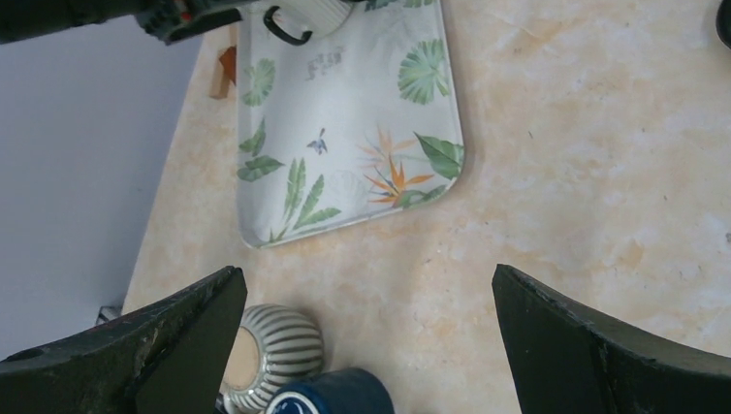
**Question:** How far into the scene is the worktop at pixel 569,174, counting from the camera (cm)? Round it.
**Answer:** approximately 33 cm

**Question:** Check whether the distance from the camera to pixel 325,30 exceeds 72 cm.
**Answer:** no

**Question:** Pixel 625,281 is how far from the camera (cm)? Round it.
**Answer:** approximately 29 cm

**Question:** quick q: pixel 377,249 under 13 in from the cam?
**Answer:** no

